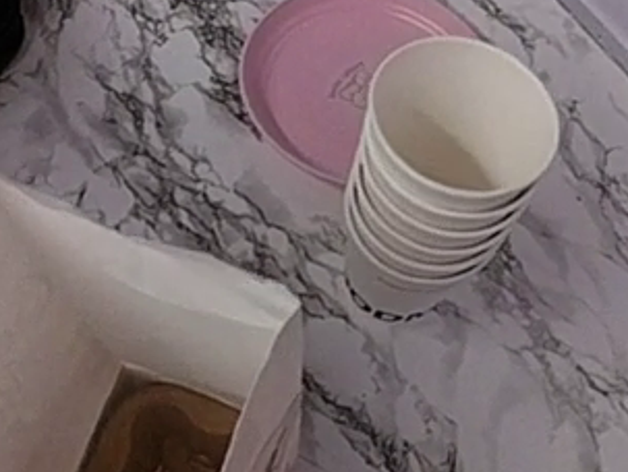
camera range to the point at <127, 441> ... 15.4 inches.
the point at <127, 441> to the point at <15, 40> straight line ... 12.7 inches.
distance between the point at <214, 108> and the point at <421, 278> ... 9.5 inches.
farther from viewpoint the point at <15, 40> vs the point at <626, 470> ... The point at <15, 40>.
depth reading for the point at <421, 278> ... 14.4 inches.
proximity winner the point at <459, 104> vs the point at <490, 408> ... The point at <459, 104>.
